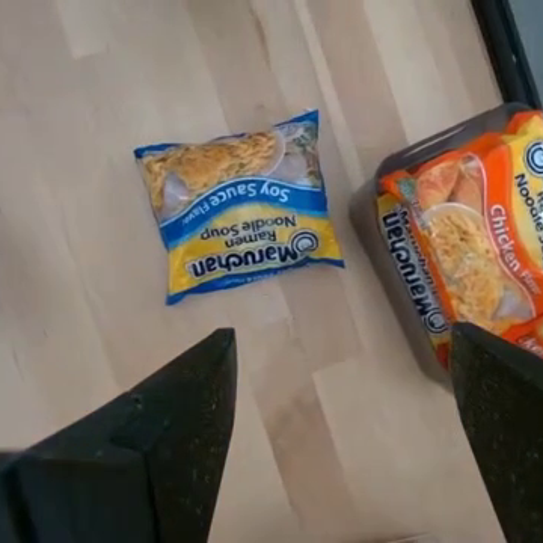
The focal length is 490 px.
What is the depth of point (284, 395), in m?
0.383
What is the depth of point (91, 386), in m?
0.354
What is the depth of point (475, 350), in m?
0.093
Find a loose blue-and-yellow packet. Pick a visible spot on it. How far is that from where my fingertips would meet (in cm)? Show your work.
Where the fingertips would meet: at (343, 354), depth: about 10.9 cm
Loose blue-and-yellow packet: at (237, 204), depth: about 34.1 cm
Ahead = object depth - fingertip depth = 34.1 - 10.9 = 23.2 cm
Right of the fingertips: about -5.2 cm
Down from the fingertips: about -6.5 cm
Straight-line distance = sqrt(ahead^2 + right^2 + down^2) = sqrt(23.2^2 + (-5.2)^2 + (-6.5)^2) = 24.6 cm
